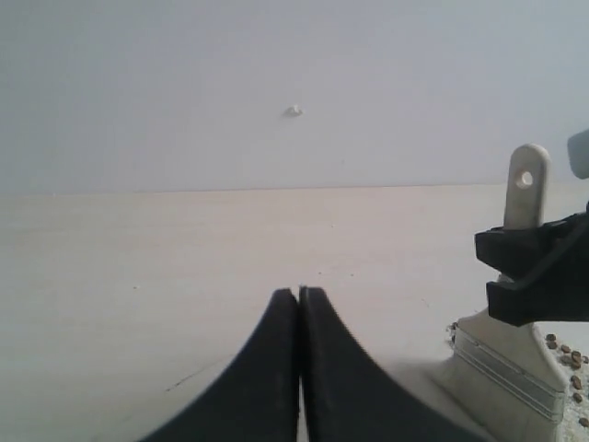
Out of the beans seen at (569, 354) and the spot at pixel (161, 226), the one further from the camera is the spot at pixel (161, 226).
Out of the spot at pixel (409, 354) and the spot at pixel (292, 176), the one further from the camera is the spot at pixel (292, 176).
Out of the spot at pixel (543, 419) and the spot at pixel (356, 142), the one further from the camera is the spot at pixel (356, 142).
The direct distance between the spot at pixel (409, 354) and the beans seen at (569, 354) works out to 153 mm.
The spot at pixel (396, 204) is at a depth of 689 mm.
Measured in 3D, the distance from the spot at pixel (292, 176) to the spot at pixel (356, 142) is 112 mm.
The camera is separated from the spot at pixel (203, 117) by 633 mm.
